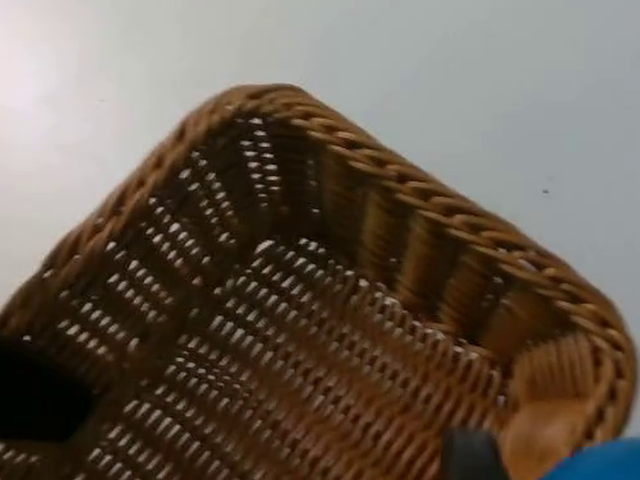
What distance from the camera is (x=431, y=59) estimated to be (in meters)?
0.505

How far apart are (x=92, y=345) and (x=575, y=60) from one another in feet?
1.113

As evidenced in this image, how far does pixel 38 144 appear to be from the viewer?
499 mm

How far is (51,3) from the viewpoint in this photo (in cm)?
54.3

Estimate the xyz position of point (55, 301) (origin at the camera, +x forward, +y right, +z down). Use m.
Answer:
(0.327, -0.110, 0.026)

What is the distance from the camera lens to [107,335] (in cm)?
36.4

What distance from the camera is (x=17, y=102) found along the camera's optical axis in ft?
1.682

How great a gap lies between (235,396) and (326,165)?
12.3 cm

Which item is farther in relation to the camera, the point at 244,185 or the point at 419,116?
the point at 419,116

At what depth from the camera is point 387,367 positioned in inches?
15.16

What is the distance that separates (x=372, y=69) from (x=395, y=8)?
1.97 inches

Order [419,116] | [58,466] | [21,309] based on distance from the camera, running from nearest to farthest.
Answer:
[21,309] → [58,466] → [419,116]

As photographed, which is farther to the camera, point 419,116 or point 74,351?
point 419,116

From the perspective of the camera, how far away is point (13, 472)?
356 millimetres

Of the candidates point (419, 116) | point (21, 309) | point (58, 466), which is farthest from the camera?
point (419, 116)

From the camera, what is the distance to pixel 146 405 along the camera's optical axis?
38.2cm

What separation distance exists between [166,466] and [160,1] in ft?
1.046

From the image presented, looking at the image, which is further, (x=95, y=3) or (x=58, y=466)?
(x=95, y=3)

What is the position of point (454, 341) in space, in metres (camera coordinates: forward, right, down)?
(0.388, 0.067, 0.051)

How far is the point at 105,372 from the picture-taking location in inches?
14.64

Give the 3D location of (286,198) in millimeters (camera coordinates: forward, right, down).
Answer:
(394, -17, -21)

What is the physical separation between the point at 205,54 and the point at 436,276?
24.4 cm

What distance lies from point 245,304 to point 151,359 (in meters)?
0.054
